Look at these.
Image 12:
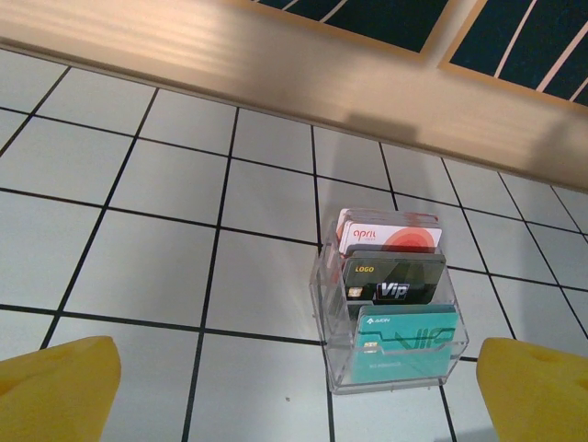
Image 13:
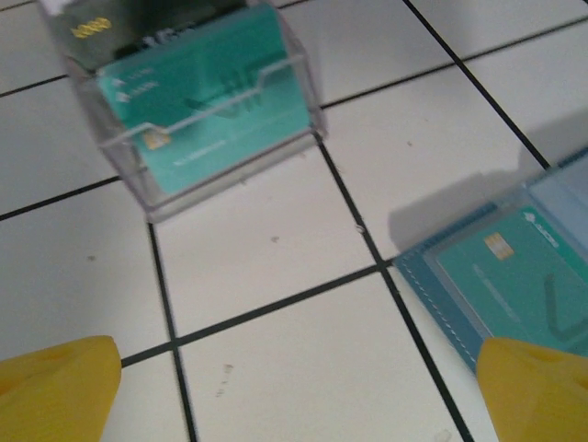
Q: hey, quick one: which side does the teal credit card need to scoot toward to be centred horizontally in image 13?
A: right
